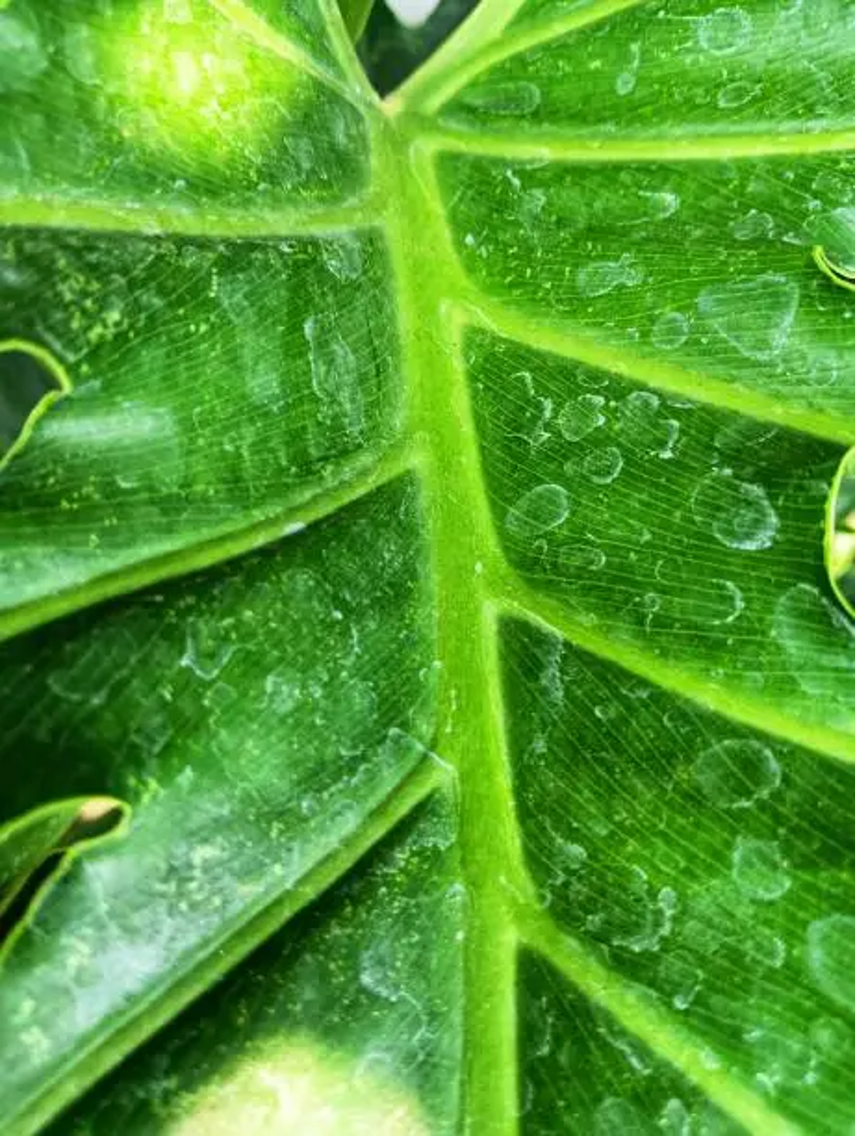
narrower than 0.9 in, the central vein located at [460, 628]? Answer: Yes
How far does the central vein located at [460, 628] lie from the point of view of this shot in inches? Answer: 14.5 in
